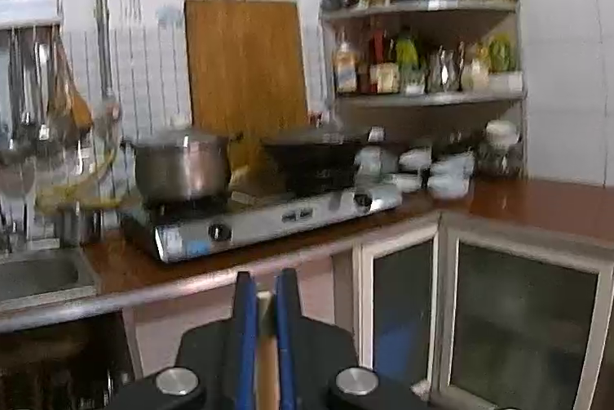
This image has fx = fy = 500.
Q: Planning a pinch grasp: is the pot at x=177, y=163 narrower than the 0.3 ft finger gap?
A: No.
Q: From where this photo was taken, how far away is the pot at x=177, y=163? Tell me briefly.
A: 3.9 ft, roughly.
